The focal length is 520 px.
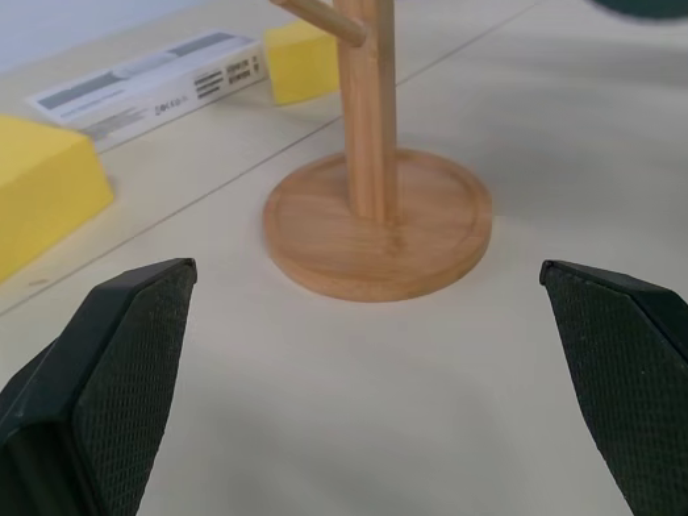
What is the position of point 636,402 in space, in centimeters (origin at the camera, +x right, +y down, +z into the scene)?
(4.1, 2.0, 7.5)

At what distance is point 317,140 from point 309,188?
0.08 m

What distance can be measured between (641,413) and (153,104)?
0.40 m

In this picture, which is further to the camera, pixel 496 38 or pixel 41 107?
pixel 496 38

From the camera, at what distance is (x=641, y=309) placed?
0.07 metres

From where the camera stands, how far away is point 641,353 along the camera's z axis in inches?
2.89

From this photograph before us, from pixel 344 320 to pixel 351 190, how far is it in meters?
0.07

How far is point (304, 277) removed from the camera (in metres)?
0.25

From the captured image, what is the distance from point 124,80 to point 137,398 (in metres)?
0.39

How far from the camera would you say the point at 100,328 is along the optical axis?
0.07m

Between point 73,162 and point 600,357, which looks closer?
point 600,357

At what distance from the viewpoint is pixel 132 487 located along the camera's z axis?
7.0 centimetres

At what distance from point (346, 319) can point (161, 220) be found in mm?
141

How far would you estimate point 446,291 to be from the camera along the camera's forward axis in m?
0.25

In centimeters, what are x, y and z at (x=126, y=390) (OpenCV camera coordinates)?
(-2.9, 1.8, 6.9)

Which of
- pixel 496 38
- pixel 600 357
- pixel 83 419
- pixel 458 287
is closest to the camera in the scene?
pixel 83 419

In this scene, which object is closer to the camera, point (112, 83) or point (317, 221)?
point (317, 221)

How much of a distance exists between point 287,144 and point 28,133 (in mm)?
164

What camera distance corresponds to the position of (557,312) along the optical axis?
3.85 inches

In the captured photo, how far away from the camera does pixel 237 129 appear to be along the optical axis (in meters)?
0.39

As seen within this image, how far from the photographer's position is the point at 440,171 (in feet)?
0.99

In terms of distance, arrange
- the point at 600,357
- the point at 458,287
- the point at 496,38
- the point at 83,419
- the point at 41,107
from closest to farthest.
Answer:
the point at 83,419 → the point at 600,357 → the point at 458,287 → the point at 41,107 → the point at 496,38

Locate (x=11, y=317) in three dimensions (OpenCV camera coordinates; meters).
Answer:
(-0.170, 0.031, 0.258)
